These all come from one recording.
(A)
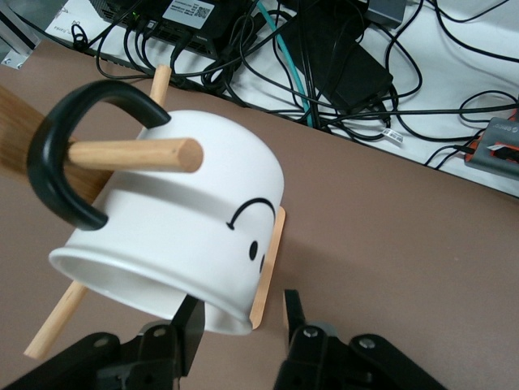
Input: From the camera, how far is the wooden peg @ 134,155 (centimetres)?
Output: 9.1 centimeters
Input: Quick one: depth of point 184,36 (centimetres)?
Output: 49.2 centimeters
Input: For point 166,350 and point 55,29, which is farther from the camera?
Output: point 55,29
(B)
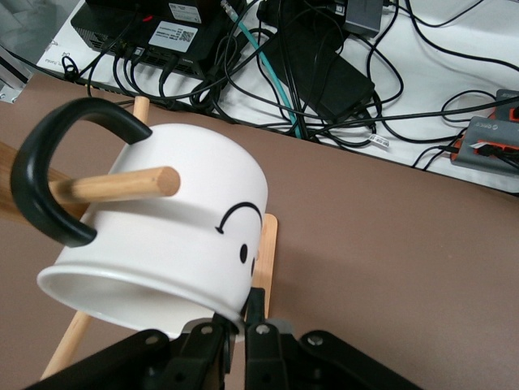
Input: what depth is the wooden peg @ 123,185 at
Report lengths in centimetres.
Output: 10.8 centimeters
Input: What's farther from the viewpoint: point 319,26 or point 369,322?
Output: point 319,26
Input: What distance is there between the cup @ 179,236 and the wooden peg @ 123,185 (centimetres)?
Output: 2.8 centimeters
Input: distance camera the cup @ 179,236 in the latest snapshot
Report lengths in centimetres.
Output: 11.9 centimeters
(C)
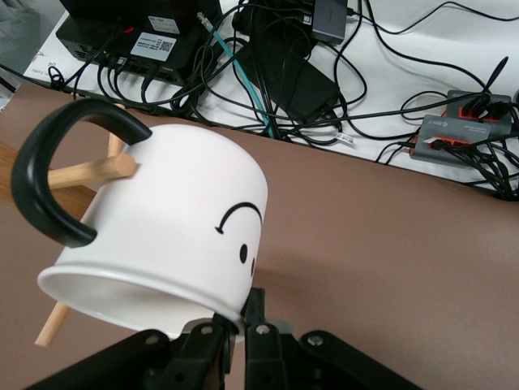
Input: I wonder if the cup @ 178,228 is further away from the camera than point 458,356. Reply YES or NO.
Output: NO
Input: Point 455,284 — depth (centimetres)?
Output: 42.3 centimeters
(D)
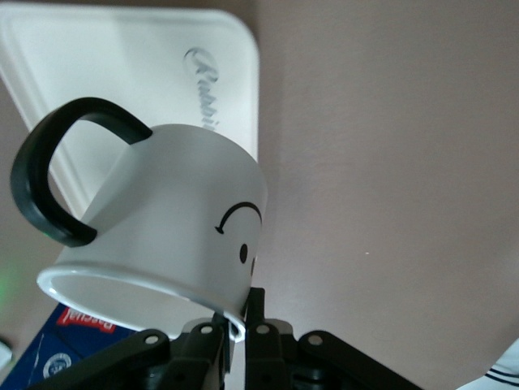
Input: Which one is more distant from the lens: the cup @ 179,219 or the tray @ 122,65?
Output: the tray
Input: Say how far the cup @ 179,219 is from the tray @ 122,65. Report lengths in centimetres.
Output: 20.4 centimeters
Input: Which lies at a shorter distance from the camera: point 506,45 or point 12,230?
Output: point 506,45
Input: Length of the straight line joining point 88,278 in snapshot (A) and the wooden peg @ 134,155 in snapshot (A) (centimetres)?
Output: 10.4 centimeters
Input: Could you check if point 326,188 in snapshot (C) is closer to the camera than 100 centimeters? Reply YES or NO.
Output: YES
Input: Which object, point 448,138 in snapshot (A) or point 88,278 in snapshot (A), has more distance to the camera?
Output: point 448,138 in snapshot (A)
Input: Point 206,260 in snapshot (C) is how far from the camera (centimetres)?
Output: 12.0 centimeters
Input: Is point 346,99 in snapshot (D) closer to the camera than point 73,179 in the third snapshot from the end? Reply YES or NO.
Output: NO
